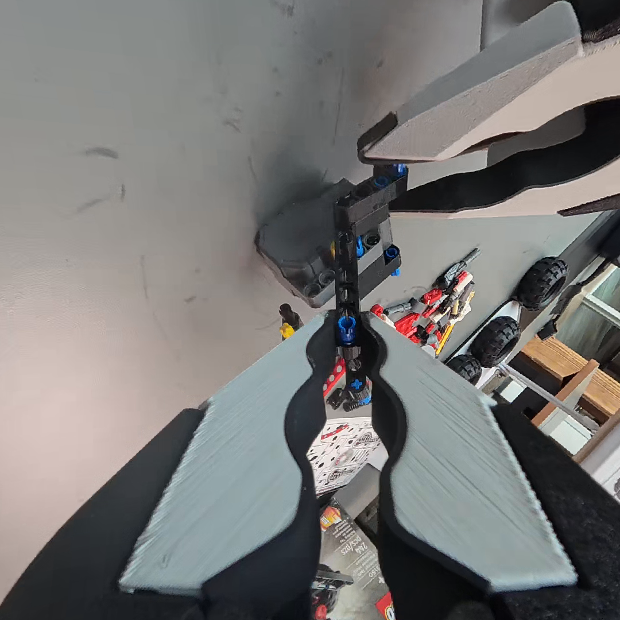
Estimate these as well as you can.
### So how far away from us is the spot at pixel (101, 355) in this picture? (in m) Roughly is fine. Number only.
0.19

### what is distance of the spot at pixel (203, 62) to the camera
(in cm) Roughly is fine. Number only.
15

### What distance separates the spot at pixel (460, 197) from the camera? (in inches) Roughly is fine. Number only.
7

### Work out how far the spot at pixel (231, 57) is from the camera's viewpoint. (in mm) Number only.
153

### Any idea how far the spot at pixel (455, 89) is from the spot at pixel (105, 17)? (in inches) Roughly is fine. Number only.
4

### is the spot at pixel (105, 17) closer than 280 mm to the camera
Yes.

